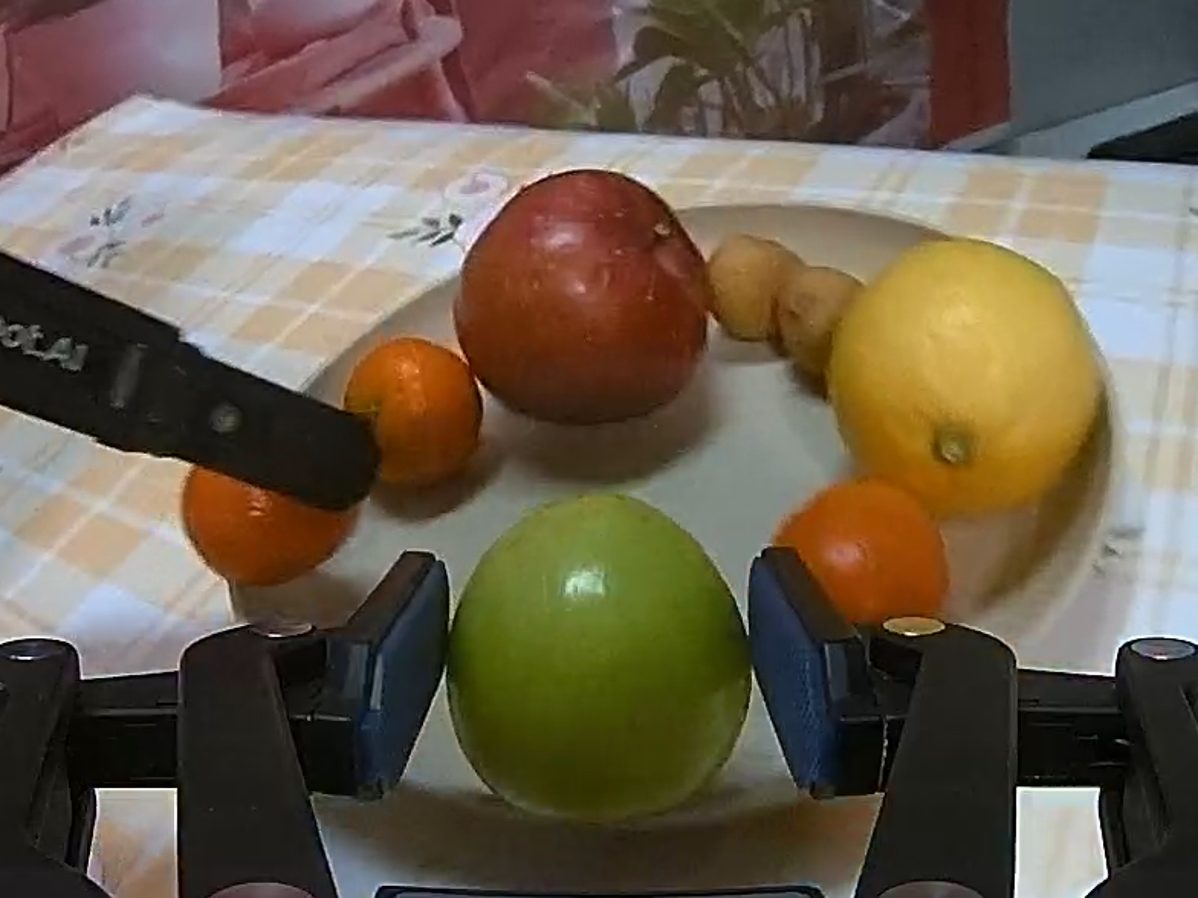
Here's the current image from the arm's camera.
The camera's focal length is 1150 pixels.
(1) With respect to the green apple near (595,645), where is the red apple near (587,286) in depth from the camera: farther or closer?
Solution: farther
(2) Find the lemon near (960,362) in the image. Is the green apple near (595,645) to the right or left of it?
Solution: left
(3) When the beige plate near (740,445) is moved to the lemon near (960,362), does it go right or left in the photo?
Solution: right
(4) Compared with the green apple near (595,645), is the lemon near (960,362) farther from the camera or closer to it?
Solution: farther
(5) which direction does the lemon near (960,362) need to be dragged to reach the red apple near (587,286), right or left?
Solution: left
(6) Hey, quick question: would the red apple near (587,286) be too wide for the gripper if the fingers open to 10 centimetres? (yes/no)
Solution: No
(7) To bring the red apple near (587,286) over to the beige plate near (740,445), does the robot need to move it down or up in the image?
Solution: down
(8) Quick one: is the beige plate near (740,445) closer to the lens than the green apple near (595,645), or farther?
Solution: farther
